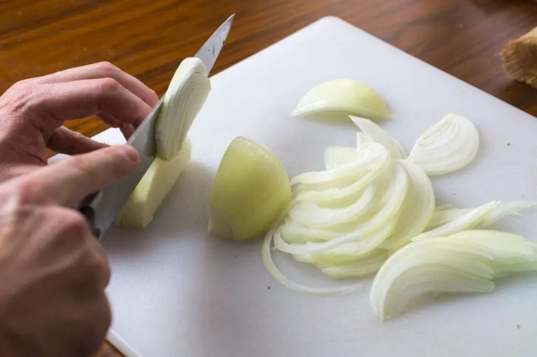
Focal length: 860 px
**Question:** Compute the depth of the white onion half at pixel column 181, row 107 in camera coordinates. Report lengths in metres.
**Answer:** 0.547 metres

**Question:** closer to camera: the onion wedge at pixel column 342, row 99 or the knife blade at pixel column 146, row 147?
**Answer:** the knife blade

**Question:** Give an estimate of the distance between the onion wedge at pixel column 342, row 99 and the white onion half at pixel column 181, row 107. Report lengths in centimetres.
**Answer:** 13.8 centimetres

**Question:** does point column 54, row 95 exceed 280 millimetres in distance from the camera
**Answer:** yes

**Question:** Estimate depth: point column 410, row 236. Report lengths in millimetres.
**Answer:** 529 millimetres

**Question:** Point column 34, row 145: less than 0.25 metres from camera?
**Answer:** no

